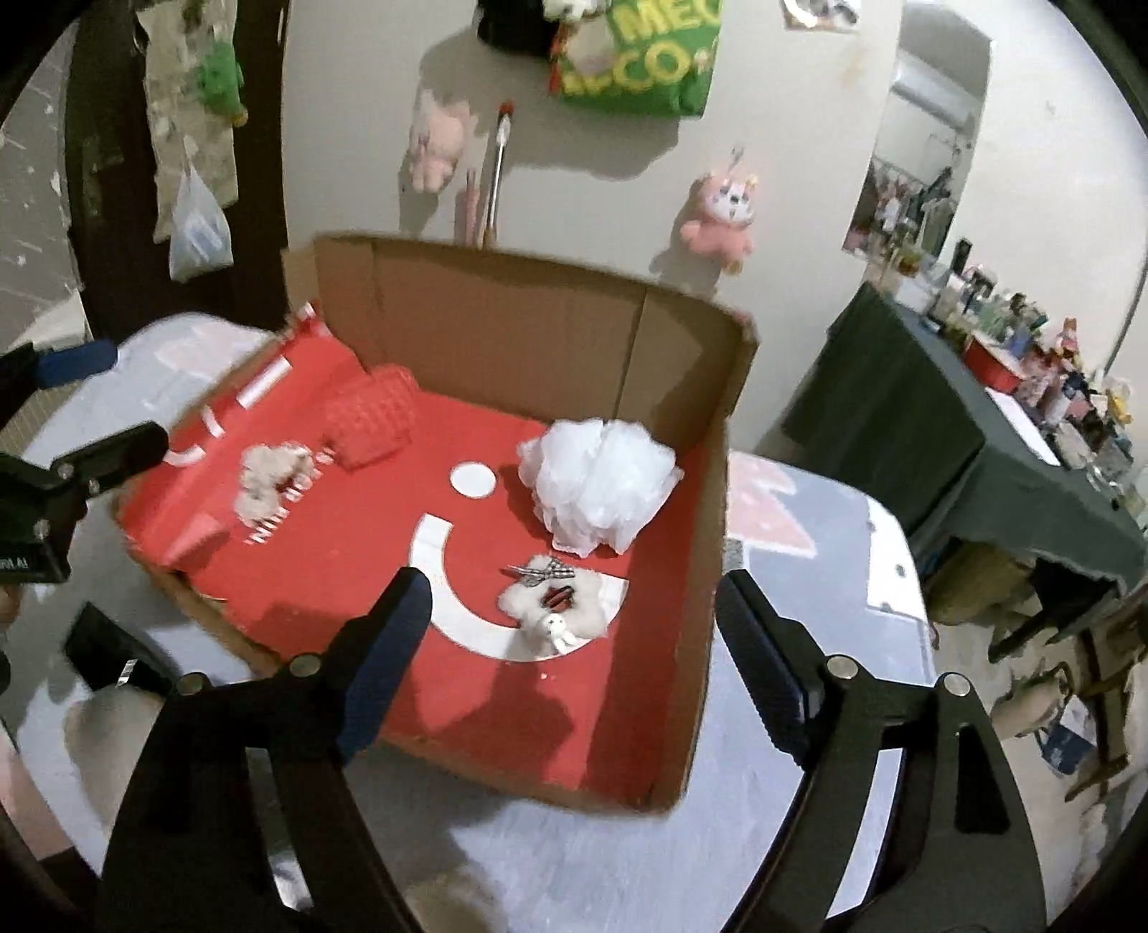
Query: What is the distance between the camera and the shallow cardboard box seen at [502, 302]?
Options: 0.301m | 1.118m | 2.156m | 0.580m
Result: 0.301m
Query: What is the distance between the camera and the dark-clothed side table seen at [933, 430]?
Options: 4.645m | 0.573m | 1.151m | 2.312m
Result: 0.573m
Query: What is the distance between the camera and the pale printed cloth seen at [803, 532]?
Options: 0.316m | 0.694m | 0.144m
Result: 0.316m
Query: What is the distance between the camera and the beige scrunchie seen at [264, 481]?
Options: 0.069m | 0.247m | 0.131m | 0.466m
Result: 0.247m
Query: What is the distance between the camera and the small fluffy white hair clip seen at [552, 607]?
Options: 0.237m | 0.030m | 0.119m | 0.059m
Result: 0.237m
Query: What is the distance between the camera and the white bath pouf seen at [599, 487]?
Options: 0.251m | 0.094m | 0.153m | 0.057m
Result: 0.251m
